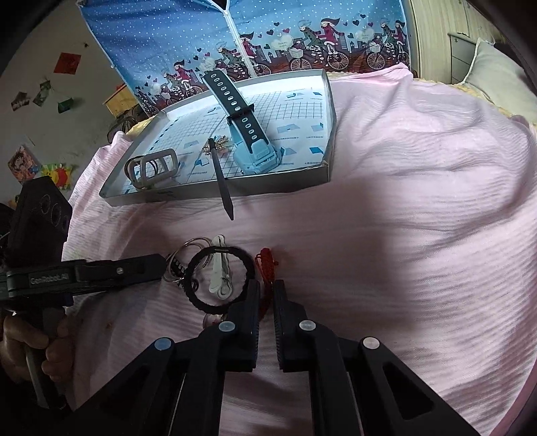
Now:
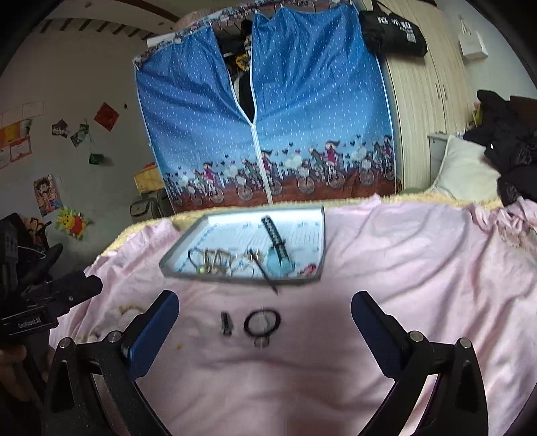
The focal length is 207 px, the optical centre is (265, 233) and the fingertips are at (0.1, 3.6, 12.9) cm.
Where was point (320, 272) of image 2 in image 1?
[329, 160]
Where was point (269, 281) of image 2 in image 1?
[232, 184]
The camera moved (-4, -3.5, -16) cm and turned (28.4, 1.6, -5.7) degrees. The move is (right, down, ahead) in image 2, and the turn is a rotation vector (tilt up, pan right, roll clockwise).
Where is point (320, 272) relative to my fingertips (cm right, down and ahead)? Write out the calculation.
Same point in image 1: (329, 160)
Lens distortion: small
With the camera's turn undone = (329, 160) rotated by (-28.4, -1.6, 5.7) degrees = (322, 272)
Shift in x = 322 − 320 = 2 px, too small to triangulate
Estimated depth ≈ 31.9 cm
Right of the camera ≈ 8.8 cm
Down from the camera ≈ 6.2 cm
Offset = (right, down, depth) − fingertips = (8.8, 6.2, 31.9) − (0.1, 3.6, 12.9) = (8.7, 2.6, 19.0) cm
Between the fingers? no
